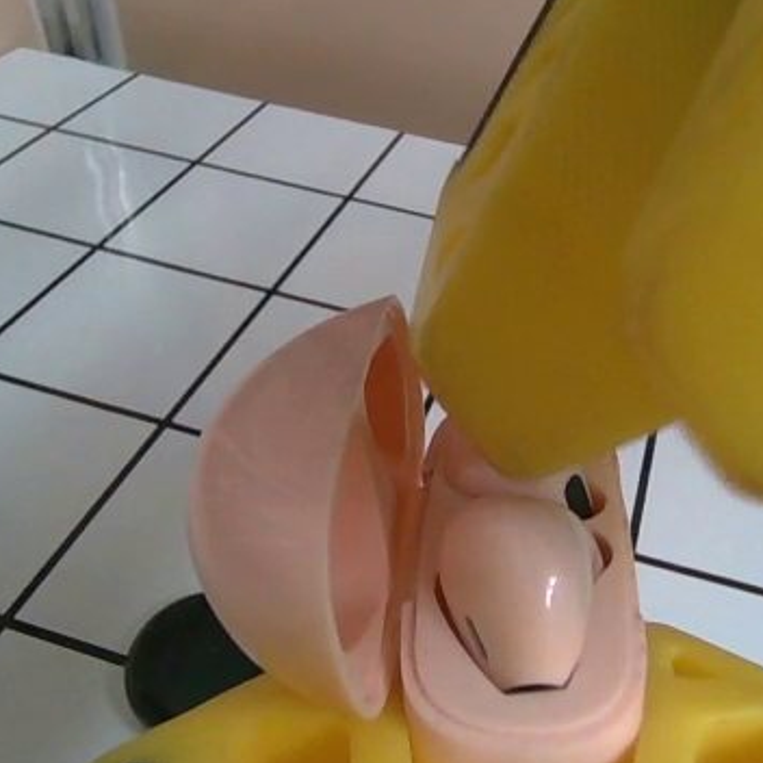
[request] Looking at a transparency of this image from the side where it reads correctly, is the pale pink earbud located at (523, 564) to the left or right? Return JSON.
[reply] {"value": "right"}
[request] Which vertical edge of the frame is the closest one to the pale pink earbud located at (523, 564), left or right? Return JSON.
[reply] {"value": "right"}
